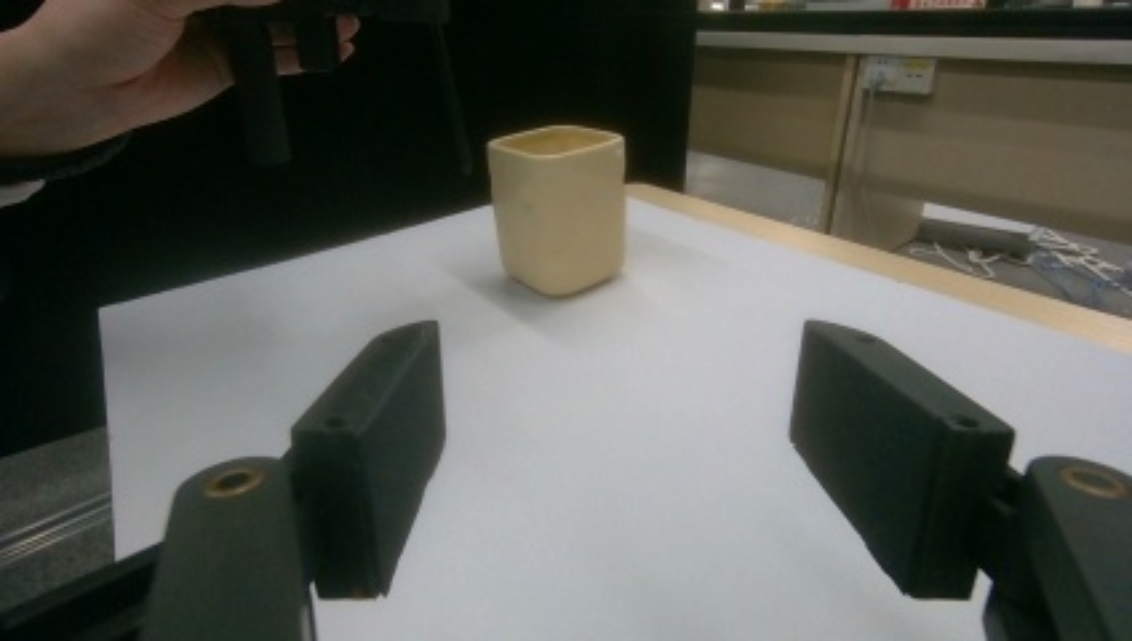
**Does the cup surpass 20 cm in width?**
Nope.

